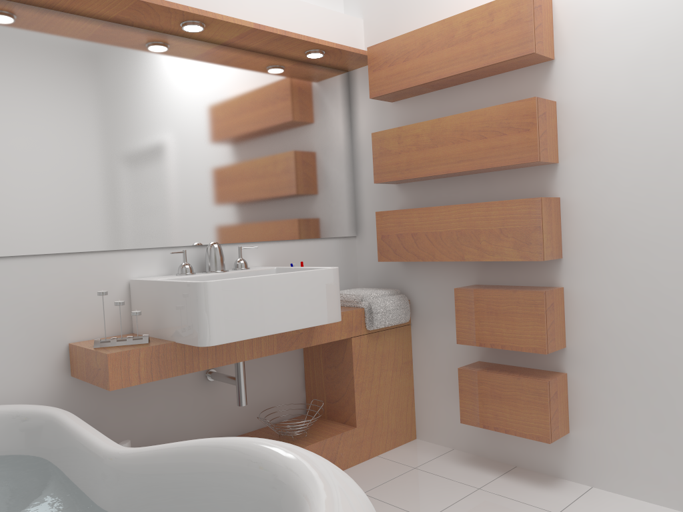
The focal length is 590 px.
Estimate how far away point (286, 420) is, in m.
2.57
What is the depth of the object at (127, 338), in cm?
209.5
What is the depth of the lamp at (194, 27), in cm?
237.1
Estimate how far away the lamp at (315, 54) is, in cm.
281.5
